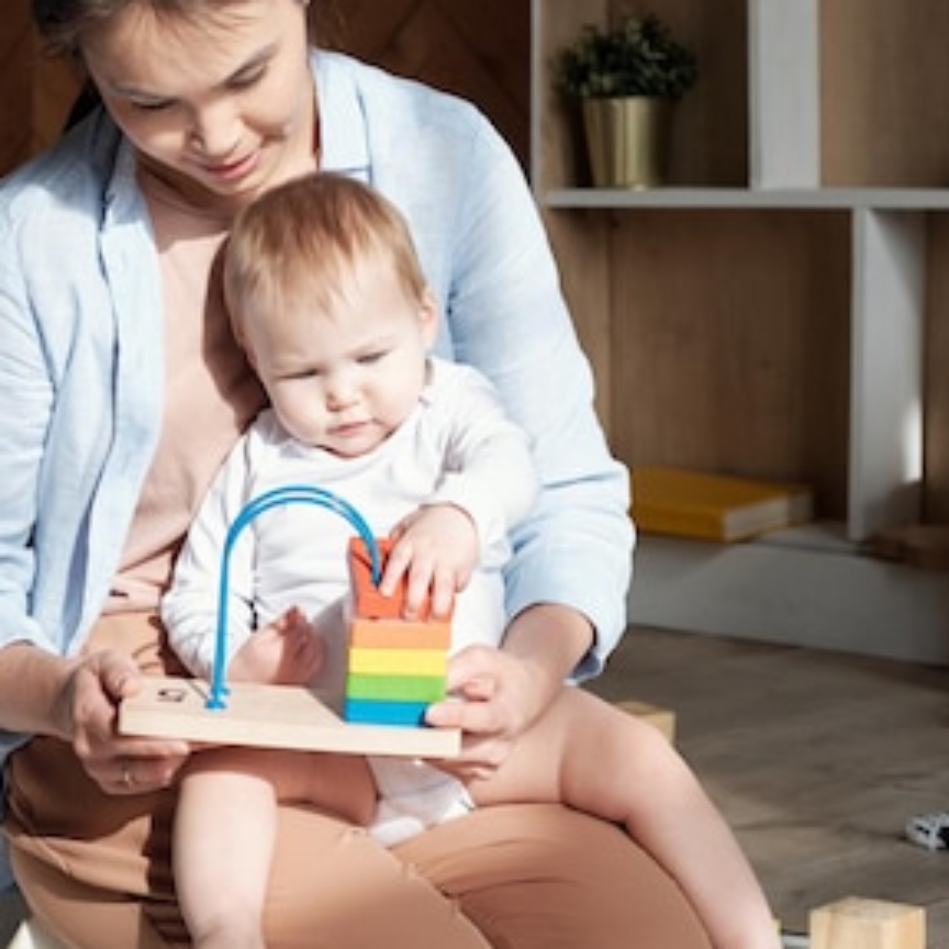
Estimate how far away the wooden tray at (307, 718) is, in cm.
178.1
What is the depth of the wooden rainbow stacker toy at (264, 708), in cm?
178.6
